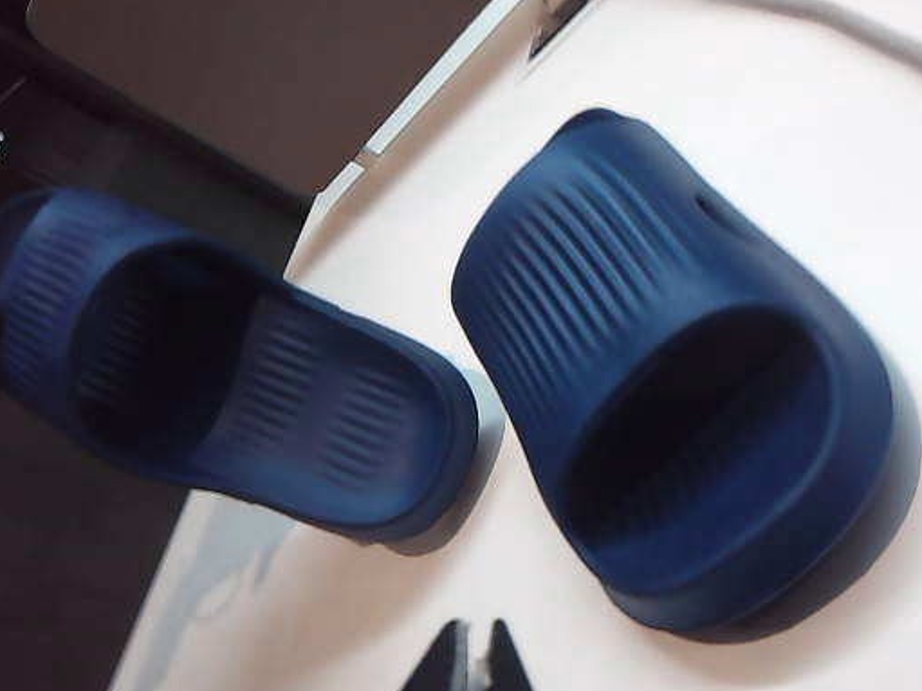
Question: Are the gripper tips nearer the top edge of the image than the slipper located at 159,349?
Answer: No.

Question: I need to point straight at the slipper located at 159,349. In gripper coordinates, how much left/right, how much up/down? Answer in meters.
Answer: Move 0.177 m to the left and 0.131 m down.

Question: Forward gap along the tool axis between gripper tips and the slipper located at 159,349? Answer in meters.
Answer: Something like 0.248 m.

